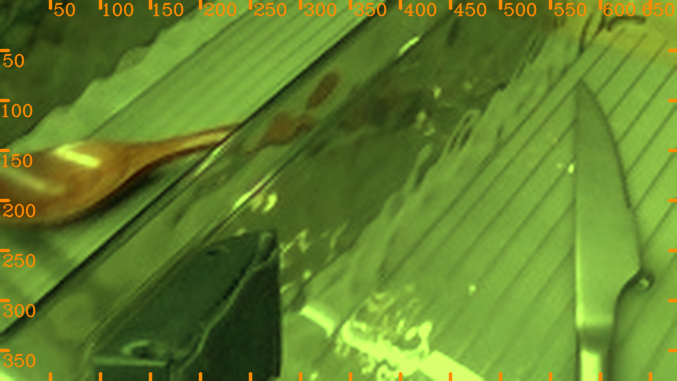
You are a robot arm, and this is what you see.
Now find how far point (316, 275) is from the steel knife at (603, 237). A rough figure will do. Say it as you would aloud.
four inches
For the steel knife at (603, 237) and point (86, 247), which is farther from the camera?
point (86, 247)
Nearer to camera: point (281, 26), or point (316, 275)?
point (316, 275)
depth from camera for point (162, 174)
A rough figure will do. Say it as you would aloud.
twelve inches
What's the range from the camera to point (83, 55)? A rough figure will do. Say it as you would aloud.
thirteen inches
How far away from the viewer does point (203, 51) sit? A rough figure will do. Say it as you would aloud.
fourteen inches
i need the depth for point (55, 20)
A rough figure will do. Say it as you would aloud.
thirteen inches
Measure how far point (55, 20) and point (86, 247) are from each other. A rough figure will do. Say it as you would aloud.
four inches
